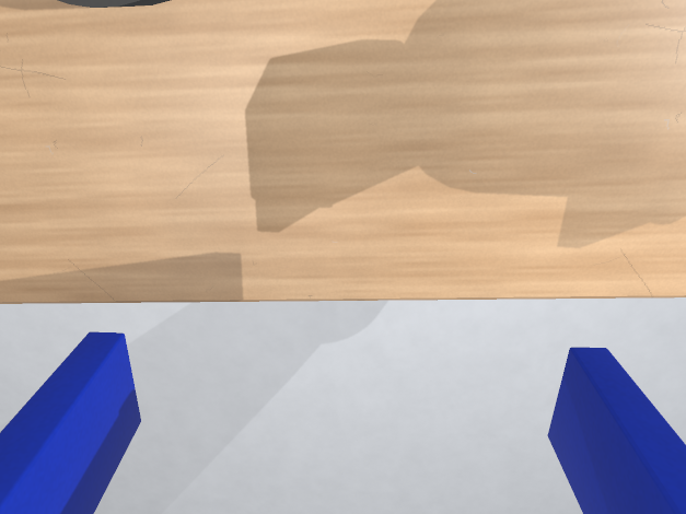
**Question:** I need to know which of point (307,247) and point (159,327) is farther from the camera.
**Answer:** point (159,327)

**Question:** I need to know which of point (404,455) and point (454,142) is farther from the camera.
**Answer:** point (404,455)

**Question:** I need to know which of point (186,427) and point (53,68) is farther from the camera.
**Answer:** point (186,427)

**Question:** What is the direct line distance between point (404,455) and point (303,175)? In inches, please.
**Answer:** approximately 51.0 inches

